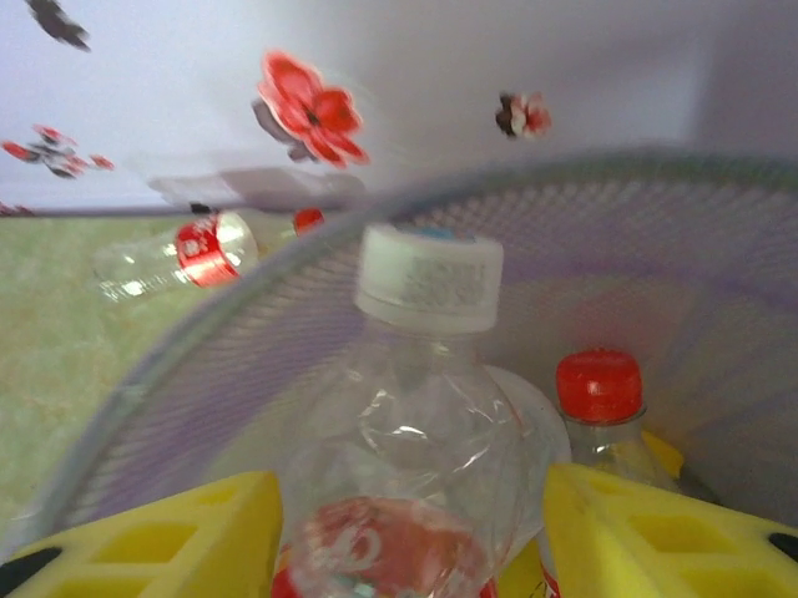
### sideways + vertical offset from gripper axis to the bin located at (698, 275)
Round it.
Move the gripper 7 cm to the right and 3 cm up.

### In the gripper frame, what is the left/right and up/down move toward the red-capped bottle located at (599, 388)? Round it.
The in-plane displacement from the gripper axis to the red-capped bottle located at (599, 388) amounts to 7 cm to the right and 3 cm down.

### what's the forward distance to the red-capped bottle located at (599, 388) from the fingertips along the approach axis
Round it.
I'd say 8 cm.

